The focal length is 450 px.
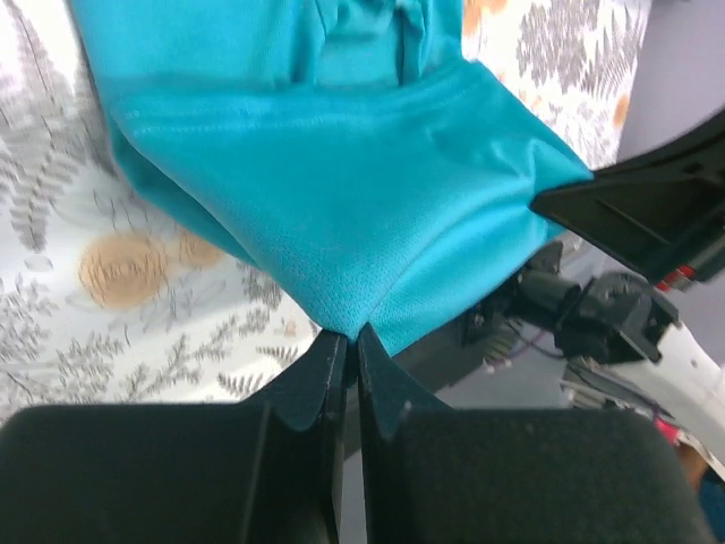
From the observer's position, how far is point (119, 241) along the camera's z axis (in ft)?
0.69

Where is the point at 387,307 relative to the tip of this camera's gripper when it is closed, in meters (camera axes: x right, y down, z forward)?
(0.014, -0.007, 0.013)

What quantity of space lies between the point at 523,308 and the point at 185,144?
409 mm

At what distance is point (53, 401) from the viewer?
212 mm

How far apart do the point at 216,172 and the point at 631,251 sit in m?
0.24

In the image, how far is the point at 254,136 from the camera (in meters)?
0.20

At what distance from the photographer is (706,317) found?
63.4 cm

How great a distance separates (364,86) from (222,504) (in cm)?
27.2

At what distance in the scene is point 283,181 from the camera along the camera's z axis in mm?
184

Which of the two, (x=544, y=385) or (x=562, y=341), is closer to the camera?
(x=562, y=341)

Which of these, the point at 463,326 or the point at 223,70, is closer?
the point at 223,70

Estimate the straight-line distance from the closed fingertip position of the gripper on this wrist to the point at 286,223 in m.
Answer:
0.05

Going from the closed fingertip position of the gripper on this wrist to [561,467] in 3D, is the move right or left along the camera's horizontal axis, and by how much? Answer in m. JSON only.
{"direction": "right", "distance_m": 0.016}

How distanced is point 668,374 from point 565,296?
11.2 centimetres

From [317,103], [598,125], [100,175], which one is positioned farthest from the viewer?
[598,125]

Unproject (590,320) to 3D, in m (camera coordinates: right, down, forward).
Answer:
(0.223, 0.041, 0.416)

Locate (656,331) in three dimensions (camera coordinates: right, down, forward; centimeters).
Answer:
(28.1, 5.1, 40.7)

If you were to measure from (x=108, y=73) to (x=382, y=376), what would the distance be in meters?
0.17

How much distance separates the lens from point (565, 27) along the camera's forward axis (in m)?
0.41

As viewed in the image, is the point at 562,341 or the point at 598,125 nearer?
the point at 562,341

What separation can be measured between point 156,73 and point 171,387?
0.541ft

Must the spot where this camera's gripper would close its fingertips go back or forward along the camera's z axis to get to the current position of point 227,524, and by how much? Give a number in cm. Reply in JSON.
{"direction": "back", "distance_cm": 11.5}

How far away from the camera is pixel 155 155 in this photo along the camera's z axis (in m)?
0.17

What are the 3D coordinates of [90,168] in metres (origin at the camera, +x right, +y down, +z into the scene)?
(-0.114, -0.047, 0.191)

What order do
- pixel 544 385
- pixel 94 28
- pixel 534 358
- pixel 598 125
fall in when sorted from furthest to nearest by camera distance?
pixel 544 385 > pixel 534 358 > pixel 598 125 > pixel 94 28

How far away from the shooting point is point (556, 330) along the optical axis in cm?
45.0

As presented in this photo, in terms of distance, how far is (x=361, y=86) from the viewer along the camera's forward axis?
270 millimetres
